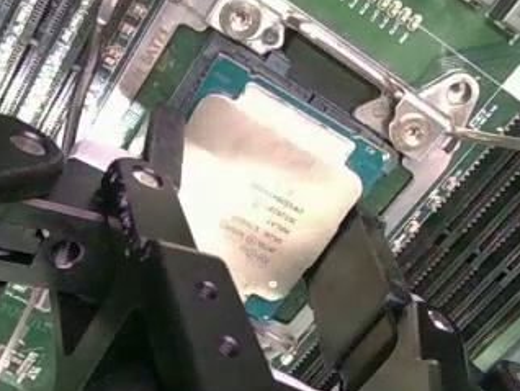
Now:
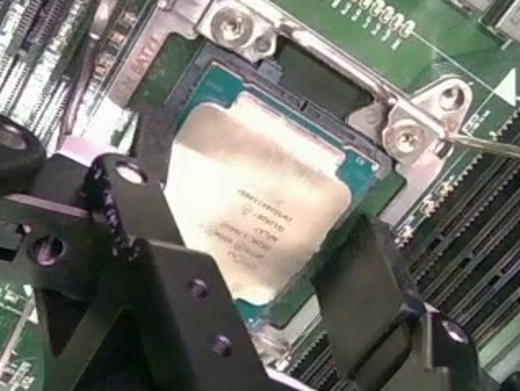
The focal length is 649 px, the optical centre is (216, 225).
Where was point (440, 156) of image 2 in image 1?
[447, 150]
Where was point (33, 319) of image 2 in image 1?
[40, 308]
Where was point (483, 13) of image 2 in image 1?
[490, 7]
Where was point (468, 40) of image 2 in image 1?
[475, 34]
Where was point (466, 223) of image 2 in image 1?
[473, 219]
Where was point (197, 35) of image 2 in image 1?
[206, 26]
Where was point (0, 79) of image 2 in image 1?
[12, 68]
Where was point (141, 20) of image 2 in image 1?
[151, 11]
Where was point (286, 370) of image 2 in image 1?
[291, 366]
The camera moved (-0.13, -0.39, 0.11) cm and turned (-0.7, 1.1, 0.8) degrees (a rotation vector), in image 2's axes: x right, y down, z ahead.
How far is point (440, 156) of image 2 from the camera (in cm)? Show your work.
In image 1: (447, 150)
Lens distortion: small
Corrected for the turn = (447, 150) rotated by (0.7, -1.1, -0.8) degrees = (432, 139)
Parallax in y = 139 - 156 = -17 px
Pixels from centre = 139 - 225 = -86 px
Depth = (focal length · move down - pixels from centre · move ahead) / parallax = (649 · (-0.39) - (-86) · 0.11) / (-17) = (-253.11 - (-9.46)) / (-17) = -243.65 / (-17) = 14.3 cm
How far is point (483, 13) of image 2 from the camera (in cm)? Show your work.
In image 1: (490, 7)
Lens distortion: small
Corrected for the turn = (490, 7) rotated by (0.7, -1.1, -0.8) degrees = (473, -4)
Parallax in y = -4 - 13 = -17 px
Pixels from centre = -4 - 225 = -229 px
Depth = (focal length · move down - pixels from centre · move ahead) / parallax = (649 · (-0.39) - (-229) · 0.11) / (-17) = (-253.11 - (-25.19)) / (-17) = -227.92 / (-17) = 13.4 cm
